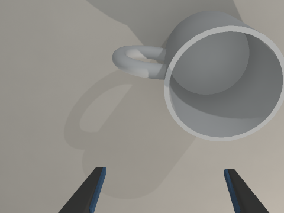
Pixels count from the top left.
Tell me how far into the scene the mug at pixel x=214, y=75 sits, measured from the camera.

It's about 23.5 cm away.

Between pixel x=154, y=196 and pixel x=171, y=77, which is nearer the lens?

That would be pixel x=171, y=77.

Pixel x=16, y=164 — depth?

Close to 29.6 cm.

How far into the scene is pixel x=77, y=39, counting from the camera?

It's 23.6 cm away.

